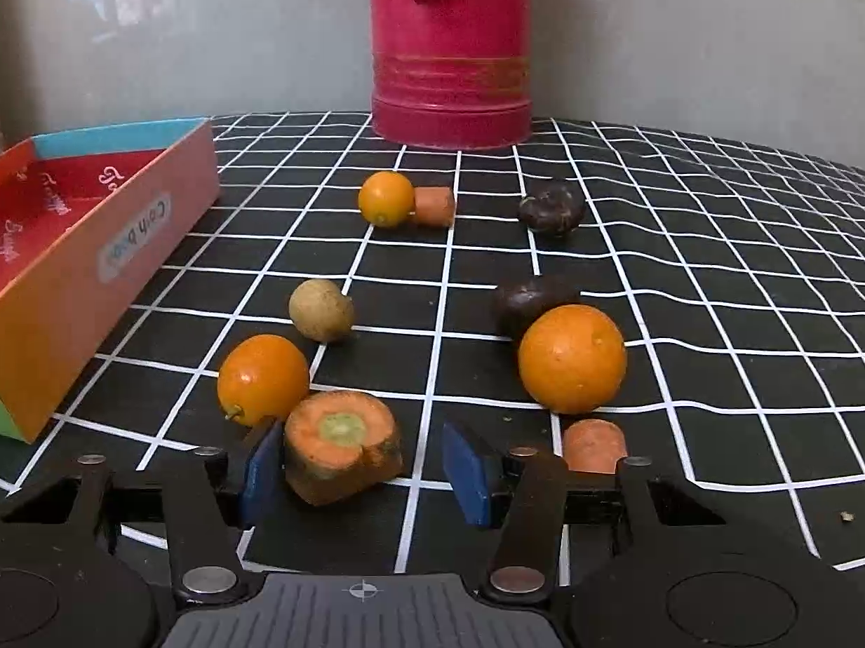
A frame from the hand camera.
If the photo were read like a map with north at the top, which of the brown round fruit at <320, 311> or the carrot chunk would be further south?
the carrot chunk
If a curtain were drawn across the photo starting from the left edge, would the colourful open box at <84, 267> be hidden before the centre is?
yes
